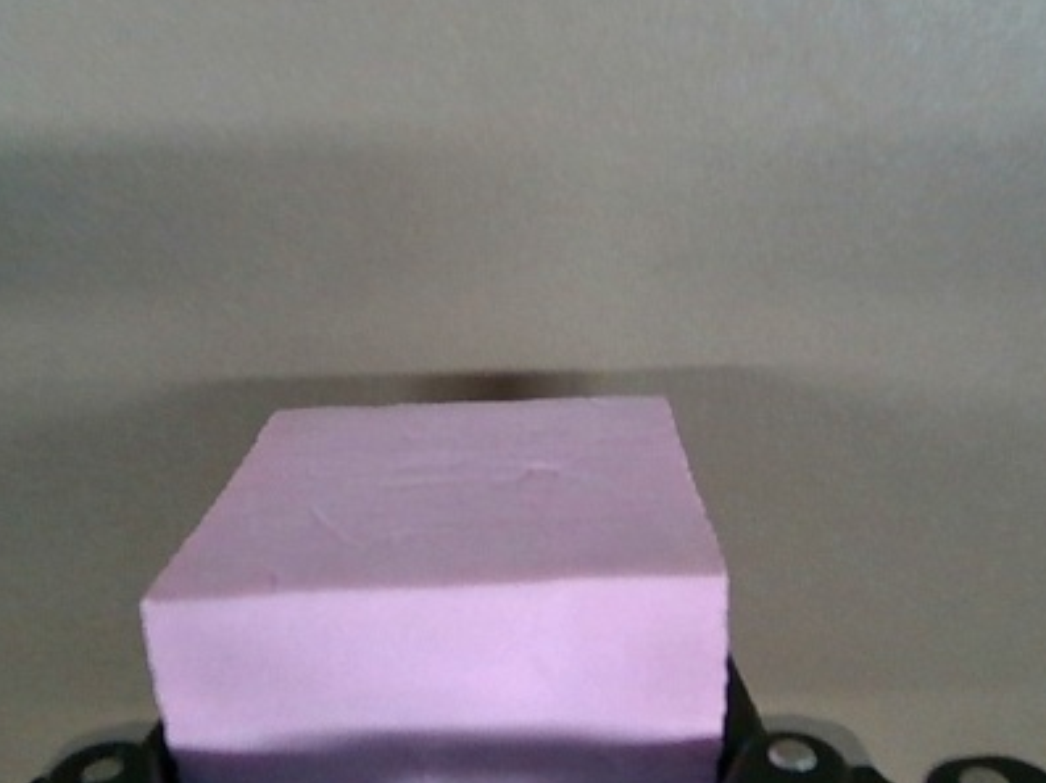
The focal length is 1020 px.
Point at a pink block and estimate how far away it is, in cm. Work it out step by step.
Position in the image: (436, 634)
Endpoints: (148, 651), (725, 651)
Apparent span = 725 - 148 = 577 px
Real span ≈ 6.3 cm
Depth = focal length × real span / apparent span = 1020 × 6.3 / 577 = 11.1 cm
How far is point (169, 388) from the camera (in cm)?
20.2
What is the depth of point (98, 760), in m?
0.11
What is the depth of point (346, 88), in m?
0.19
